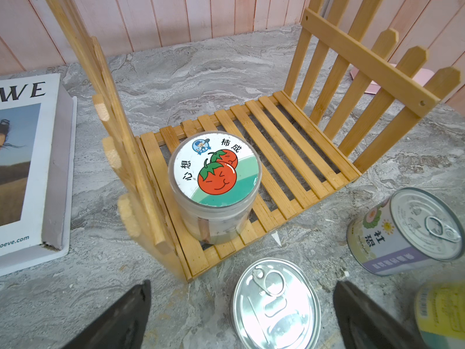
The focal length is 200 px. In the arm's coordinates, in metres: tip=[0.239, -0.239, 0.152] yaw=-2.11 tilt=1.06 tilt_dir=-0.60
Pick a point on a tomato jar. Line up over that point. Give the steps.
Tomato jar: pixel (215, 167)
Going straight down, the gripper lands at: (232, 301)
Gap right in the picture ~ -0.021 m
Gap up in the picture ~ 0.091 m
Picture right, in the arm's axes = (cos(yaw), sin(yaw)) = (cos(-2.11), sin(-2.11)) = (-0.513, -0.858)
Picture up, in the arm's axes = (-sin(yaw), cos(yaw)) = (0.858, -0.513)
Move = gap right * picture right + gap up * picture up = -0.021 * (-0.513, -0.858) + 0.091 * (0.858, -0.513) = (0.089, -0.029) m
Target = tip + move = (0.239, -0.239) + (0.089, -0.029) = (0.328, -0.268) m
Length of the move = sqrt(0.089**2 + (-0.029)**2) = 0.094 m
Lined up already (within 0.02 m)? 0.094 >= 0.02, so no
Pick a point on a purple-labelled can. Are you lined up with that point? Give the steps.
Purple-labelled can: pixel (408, 234)
Going straight down, the gripper lands at: (232, 301)
Gap right in the picture ~ 0.171 m
Gap up in the picture ~ 0.052 m
Picture right, in the arm's axes = (cos(yaw), sin(yaw)) = (cos(-2.11), sin(-2.11)) = (-0.513, -0.858)
Picture up, in the arm's axes = (-sin(yaw), cos(yaw)) = (0.858, -0.513)
Move = gap right * picture right + gap up * picture up = 0.171 * (-0.513, -0.858) + 0.052 * (0.858, -0.513) = (-0.043, -0.173) m
Target = tip + move = (0.239, -0.239) + (-0.043, -0.173) = (0.196, -0.412) m
Length of the move = sqrt((-0.043)**2 + (-0.173)**2) = 0.178 m
Lined up (within 0.02 m)? 0.178 >= 0.02, so no
